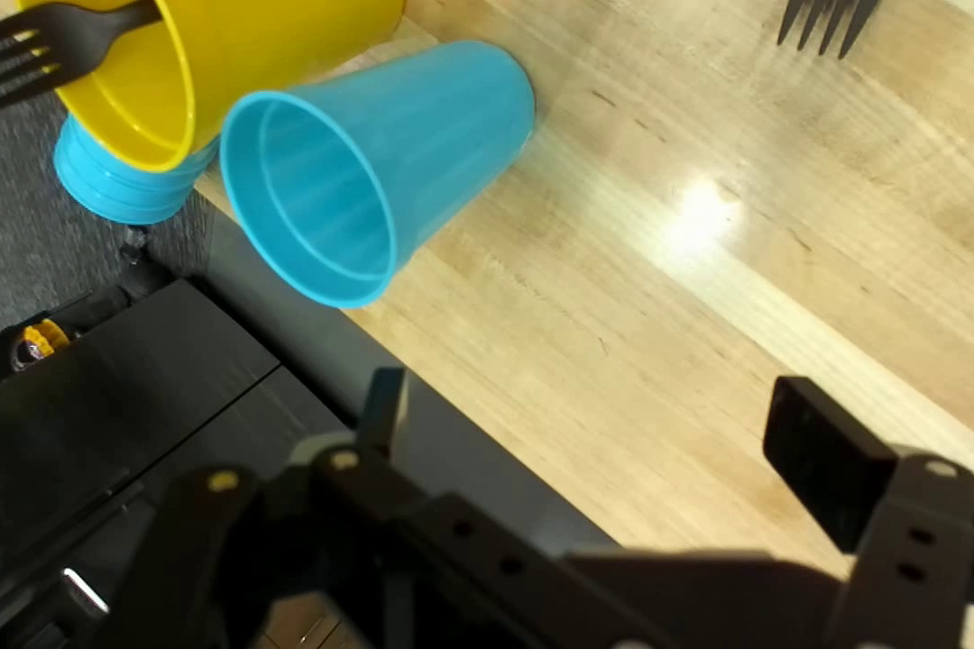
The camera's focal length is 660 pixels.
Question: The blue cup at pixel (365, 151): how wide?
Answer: 63 mm

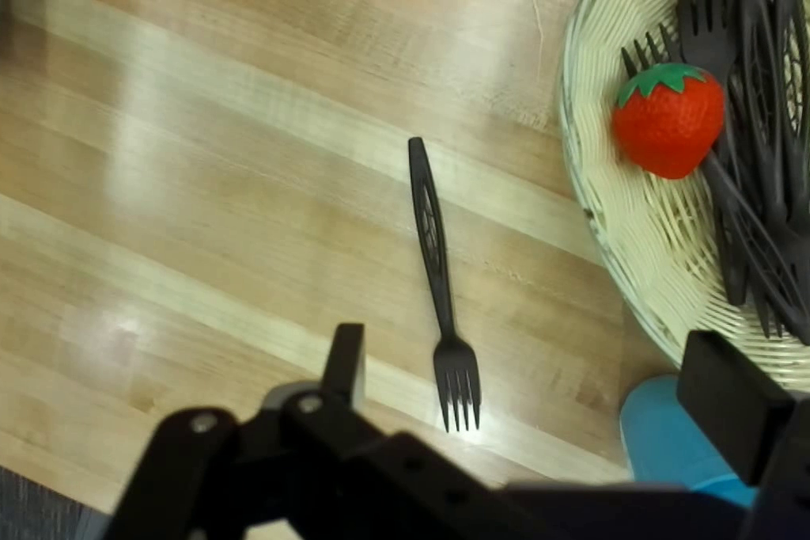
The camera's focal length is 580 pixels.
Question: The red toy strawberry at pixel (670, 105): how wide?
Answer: 46 mm

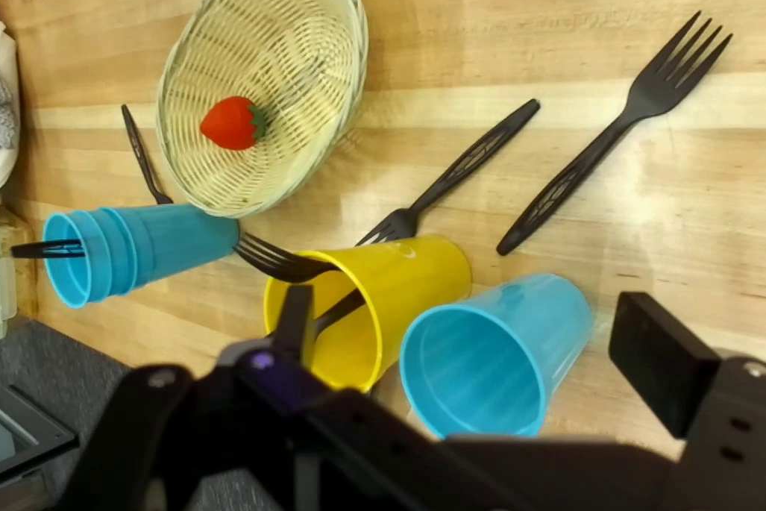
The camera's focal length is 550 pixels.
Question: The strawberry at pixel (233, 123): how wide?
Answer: 44 mm

